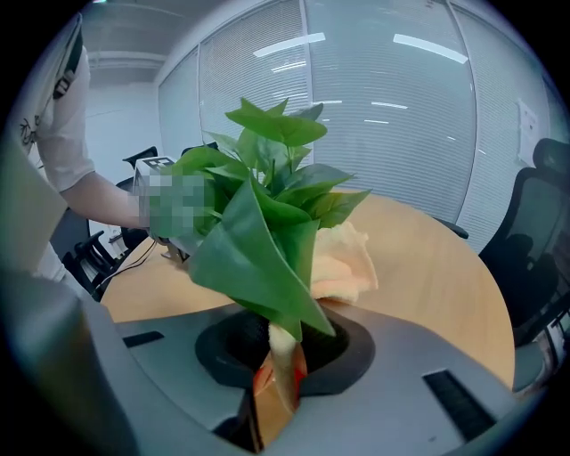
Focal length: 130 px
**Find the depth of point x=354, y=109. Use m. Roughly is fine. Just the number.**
0.59

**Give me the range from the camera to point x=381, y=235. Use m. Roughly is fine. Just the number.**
0.30

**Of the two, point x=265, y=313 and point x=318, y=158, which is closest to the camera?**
point x=265, y=313

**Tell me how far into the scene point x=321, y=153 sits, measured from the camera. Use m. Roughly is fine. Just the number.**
0.80

